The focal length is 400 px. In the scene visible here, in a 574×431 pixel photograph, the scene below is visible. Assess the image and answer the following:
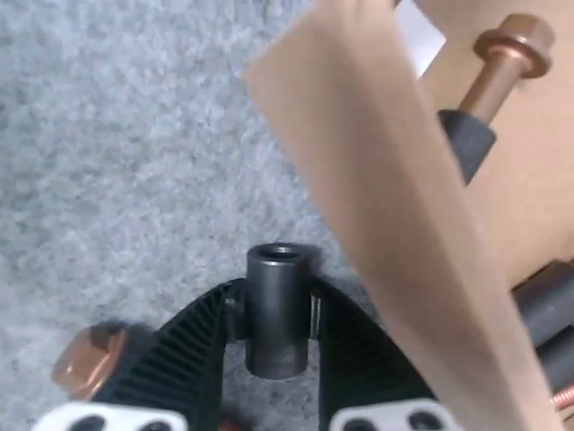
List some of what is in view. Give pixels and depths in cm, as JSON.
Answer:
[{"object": "black sleeve", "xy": [275, 279], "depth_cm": 10.1}]

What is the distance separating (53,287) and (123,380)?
41 mm

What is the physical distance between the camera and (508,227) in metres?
0.138

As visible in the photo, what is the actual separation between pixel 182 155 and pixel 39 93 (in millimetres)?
35

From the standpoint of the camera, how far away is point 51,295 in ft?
0.348

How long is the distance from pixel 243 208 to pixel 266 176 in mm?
11

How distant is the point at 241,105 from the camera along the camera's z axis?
0.107 meters

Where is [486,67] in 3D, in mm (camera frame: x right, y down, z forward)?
(54, -41, 114)

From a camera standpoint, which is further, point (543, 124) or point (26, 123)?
point (543, 124)

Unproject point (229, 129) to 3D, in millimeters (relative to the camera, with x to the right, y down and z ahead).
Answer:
(-18, -23, 108)

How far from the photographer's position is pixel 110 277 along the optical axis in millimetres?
109

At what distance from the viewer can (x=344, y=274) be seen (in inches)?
5.03

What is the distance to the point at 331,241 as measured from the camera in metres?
0.124

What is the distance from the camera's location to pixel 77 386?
9.7 centimetres

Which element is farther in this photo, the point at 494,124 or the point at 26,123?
the point at 494,124

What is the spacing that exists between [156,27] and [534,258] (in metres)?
0.141

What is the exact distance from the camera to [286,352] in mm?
103
